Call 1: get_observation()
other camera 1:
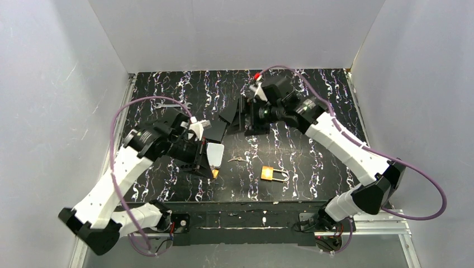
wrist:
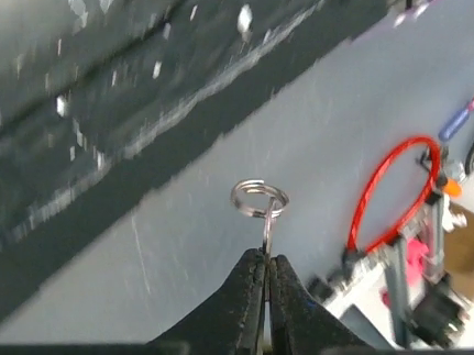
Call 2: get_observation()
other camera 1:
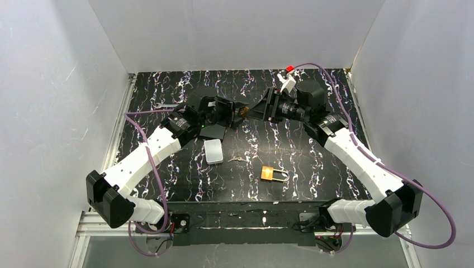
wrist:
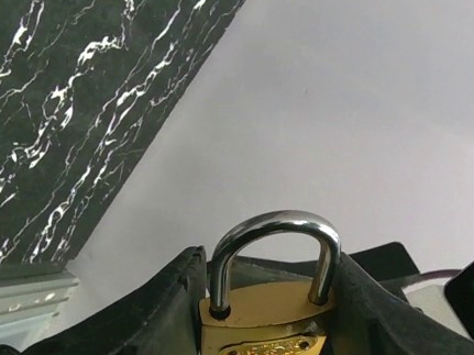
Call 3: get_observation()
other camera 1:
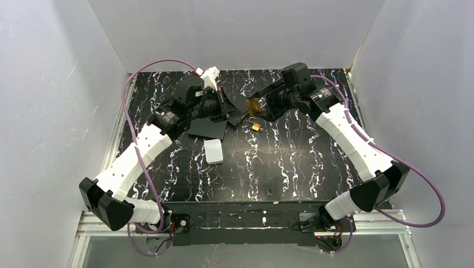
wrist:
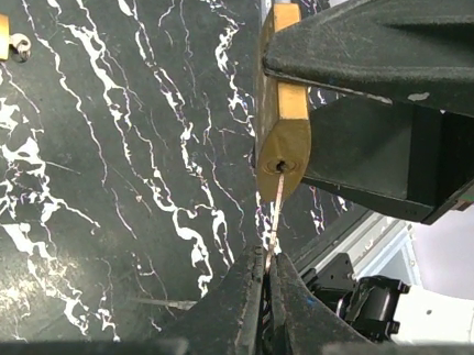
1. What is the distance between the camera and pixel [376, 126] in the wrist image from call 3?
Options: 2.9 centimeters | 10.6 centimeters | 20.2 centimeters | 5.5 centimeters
20.2 centimeters
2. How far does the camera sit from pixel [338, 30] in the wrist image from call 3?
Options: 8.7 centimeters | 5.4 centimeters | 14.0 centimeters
14.0 centimeters
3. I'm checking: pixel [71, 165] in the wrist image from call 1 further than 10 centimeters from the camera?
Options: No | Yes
Yes
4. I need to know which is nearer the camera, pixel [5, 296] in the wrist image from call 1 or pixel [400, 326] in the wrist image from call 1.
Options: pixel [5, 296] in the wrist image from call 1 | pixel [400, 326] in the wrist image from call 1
pixel [5, 296] in the wrist image from call 1
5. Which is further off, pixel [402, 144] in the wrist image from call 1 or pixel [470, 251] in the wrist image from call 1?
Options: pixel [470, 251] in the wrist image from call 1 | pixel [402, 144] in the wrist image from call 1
pixel [470, 251] in the wrist image from call 1
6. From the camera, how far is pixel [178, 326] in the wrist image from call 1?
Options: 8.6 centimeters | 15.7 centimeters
8.6 centimeters
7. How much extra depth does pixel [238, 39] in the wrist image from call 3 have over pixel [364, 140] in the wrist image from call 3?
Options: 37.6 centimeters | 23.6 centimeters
37.6 centimeters
